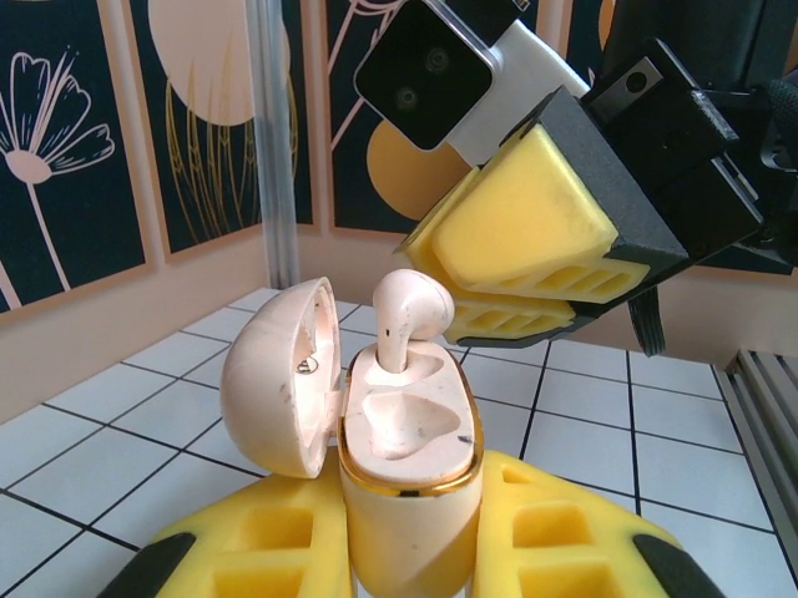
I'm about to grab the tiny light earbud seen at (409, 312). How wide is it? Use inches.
0.6
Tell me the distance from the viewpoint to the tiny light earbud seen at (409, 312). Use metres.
0.093
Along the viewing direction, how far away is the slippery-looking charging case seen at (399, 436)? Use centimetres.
7.9
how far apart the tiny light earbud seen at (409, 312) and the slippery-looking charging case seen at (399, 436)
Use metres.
0.024
